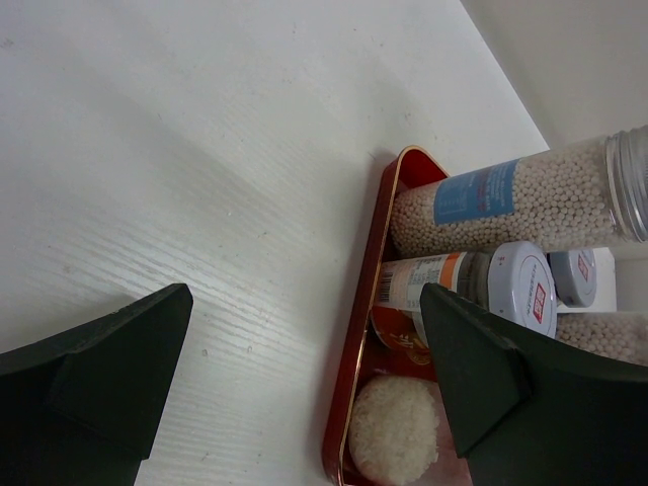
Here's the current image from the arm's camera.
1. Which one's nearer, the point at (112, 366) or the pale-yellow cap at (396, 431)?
point at (112, 366)
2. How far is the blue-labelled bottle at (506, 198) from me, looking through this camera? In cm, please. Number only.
22.2
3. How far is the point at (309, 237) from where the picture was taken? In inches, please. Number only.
9.3
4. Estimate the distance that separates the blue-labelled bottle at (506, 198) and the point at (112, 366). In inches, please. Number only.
8.2
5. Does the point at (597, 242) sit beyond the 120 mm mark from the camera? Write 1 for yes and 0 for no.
1
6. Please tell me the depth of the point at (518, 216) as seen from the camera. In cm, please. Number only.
21.9
